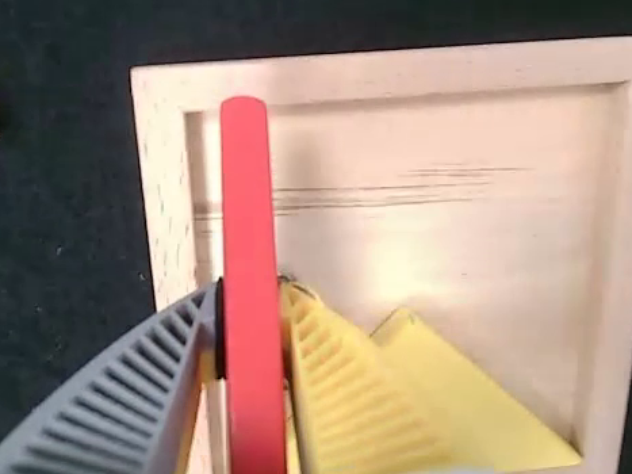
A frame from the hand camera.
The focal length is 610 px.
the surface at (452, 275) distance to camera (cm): 14.8
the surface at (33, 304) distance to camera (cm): 14.4
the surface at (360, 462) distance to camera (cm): 8.6
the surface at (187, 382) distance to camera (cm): 10.0
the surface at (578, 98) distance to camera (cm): 13.9
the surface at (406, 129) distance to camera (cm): 13.8
